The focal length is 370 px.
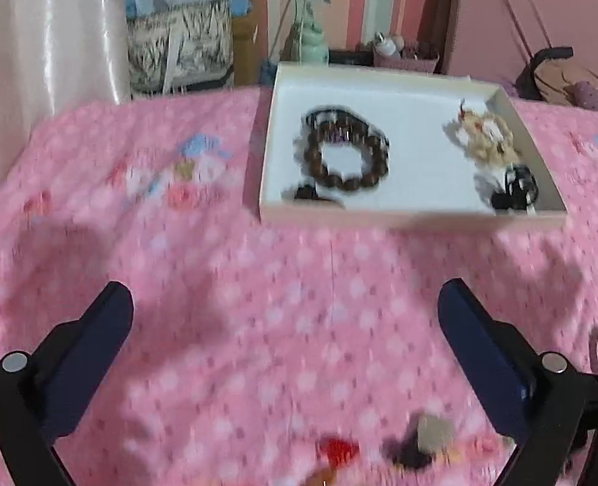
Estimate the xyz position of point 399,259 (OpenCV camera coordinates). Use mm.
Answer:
(92, 17, 333)

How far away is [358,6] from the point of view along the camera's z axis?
92.7 cm

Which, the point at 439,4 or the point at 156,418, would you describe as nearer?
the point at 156,418

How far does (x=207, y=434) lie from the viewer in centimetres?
24.0

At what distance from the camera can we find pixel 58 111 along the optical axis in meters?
0.47

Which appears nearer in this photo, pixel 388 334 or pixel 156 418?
pixel 156 418

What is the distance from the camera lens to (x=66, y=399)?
69 mm

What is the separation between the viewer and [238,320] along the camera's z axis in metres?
0.29

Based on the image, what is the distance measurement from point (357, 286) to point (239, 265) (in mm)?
103

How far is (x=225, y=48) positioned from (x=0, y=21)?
455 millimetres

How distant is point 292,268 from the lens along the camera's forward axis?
325mm

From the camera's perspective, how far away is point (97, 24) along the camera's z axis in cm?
41.1

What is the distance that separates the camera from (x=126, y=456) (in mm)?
220

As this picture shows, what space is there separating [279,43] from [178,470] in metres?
1.10

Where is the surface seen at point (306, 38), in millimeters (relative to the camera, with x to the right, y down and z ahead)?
(26, -562, 925)

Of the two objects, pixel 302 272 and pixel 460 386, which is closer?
pixel 460 386

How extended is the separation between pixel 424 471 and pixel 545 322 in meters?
0.18

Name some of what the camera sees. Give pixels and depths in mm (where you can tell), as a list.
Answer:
- white tray (395, 84): 466 mm
- cream bracelet (486, 141)
- brown bead bracelet (348, 158)
- small dark pendant (314, 194): 354 mm
